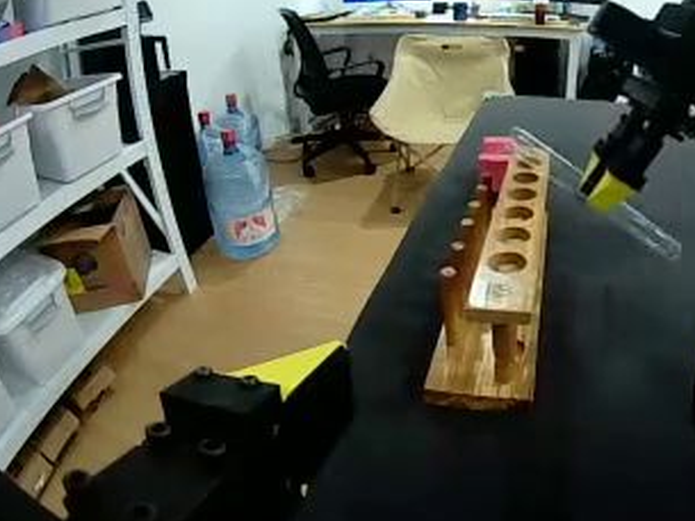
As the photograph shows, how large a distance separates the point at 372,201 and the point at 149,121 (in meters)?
1.11

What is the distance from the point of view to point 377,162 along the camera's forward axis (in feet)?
8.44

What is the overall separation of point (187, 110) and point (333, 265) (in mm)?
839

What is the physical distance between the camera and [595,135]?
65.5cm

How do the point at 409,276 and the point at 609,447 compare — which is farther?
the point at 409,276

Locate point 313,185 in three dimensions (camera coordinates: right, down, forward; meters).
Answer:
(-0.179, -0.369, 2.427)

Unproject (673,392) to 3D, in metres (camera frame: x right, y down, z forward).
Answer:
(0.200, 0.096, 0.252)

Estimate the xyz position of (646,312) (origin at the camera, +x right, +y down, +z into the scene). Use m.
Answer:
(0.225, 0.049, 0.320)

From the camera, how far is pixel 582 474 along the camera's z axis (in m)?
0.23

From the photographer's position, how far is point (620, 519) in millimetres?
197

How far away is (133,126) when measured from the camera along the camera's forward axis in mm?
1506

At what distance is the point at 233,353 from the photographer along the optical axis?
148.1 cm

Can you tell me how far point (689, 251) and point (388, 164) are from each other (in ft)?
7.31

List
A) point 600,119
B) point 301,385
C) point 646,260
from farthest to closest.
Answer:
point 600,119
point 646,260
point 301,385

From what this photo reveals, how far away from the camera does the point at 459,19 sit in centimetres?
226.9

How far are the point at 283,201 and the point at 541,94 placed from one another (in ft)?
5.07

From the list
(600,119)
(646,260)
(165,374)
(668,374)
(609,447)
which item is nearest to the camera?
(609,447)

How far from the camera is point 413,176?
239.5cm

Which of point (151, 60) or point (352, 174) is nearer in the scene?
point (151, 60)

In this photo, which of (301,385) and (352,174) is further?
(352,174)

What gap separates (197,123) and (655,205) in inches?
89.23

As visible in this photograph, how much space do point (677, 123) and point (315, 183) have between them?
2.23 meters

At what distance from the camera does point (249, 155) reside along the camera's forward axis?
1.79m
